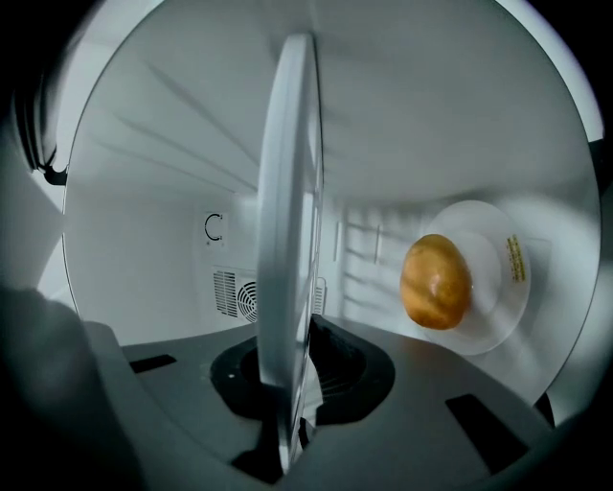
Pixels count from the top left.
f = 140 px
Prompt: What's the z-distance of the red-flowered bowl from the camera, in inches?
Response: not found

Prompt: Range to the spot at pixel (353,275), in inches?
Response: around 8 inches

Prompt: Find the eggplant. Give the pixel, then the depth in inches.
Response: not in frame

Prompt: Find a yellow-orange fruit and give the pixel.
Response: (436,281)

